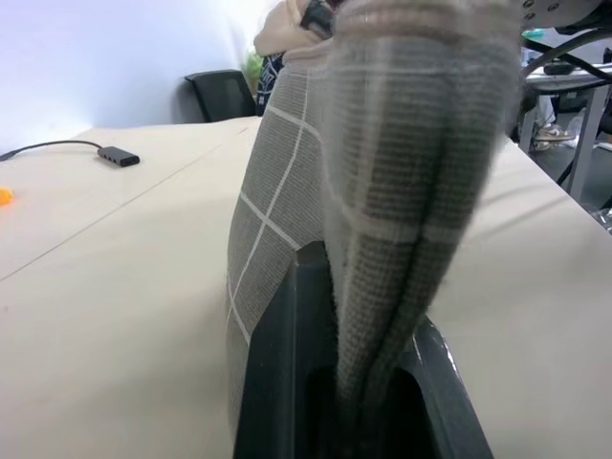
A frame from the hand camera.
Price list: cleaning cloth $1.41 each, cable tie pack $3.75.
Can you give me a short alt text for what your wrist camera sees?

A grey checked cloth item is held up close in dark gripper jaws above a pale tabletop, with a chair in the background.

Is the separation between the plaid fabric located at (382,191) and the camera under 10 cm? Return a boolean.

True

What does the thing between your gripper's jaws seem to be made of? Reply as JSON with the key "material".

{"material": "woven or knitted fabric"}

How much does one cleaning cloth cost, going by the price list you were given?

$1.41 each

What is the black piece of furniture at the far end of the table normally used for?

It's a chair, which is normally used for sitting on.

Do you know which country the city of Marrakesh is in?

Morocco

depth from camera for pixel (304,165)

10.6 cm.

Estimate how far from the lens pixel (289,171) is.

11.2 cm.

